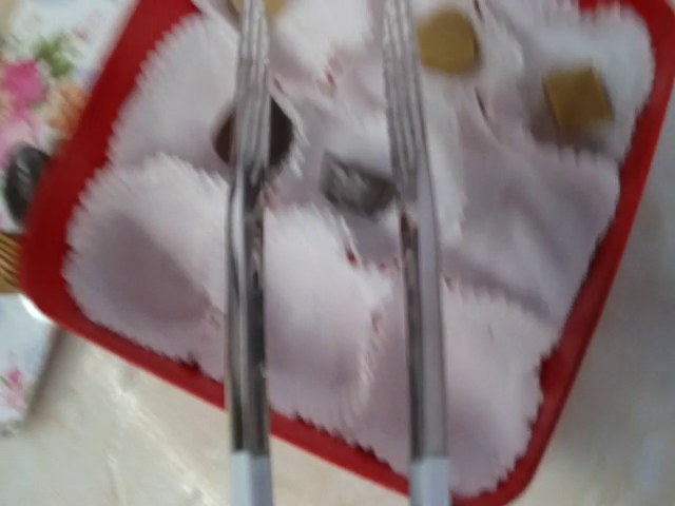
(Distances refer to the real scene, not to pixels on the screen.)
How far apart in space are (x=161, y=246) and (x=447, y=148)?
0.122m

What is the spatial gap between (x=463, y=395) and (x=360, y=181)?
0.090 metres

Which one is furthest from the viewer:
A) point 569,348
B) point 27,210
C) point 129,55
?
point 27,210

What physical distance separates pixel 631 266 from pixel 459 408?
0.091 meters

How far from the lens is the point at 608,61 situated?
0.619 feet

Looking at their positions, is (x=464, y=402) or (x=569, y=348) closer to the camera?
(x=569, y=348)

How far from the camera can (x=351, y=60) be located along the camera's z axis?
197mm

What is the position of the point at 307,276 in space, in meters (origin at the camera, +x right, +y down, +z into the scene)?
(-0.010, 0.009, 0.213)

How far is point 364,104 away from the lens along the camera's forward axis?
0.198 metres

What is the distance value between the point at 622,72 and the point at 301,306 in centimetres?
15.5

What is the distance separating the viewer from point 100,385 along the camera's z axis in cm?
22.4

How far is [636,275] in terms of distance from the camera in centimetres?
20.1

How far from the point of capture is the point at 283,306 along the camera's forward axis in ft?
0.699

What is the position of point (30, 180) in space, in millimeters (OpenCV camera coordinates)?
(-130, -31, 211)

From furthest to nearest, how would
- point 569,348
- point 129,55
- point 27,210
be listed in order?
1. point 27,210
2. point 129,55
3. point 569,348

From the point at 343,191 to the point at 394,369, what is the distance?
2.67 inches

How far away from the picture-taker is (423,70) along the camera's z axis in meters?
0.206

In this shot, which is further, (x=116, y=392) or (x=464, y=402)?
(x=116, y=392)

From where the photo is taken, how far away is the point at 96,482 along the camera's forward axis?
220 millimetres

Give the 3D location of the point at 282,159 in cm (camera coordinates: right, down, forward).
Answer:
(-1.9, -3.5, 19.9)

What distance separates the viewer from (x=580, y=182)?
17.2cm

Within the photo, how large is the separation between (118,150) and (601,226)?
0.180 m
